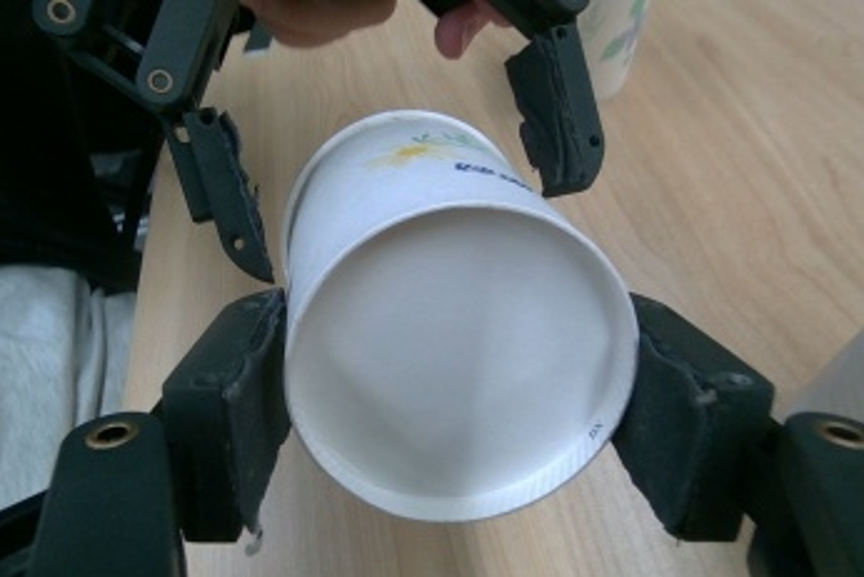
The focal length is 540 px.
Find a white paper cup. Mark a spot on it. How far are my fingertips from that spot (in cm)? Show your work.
Where the fingertips would meet: at (439, 331), depth ~ 11.2 cm
White paper cup: at (460, 318), depth ~ 7.8 cm
Forward = object depth - fingertip depth = 7.8 - 11.2 = -3.4 cm
Right of the fingertips ~ 0.0 cm
Down from the fingertips ~ -0.4 cm
Distance = sqrt(forward**2 + right**2 + down**2) = sqrt((-3.4)**2 + 0.0**2 + (-0.4)**2) = 3.4 cm
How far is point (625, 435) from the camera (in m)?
0.088
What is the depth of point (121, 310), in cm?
32.6
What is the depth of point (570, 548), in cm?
18.4
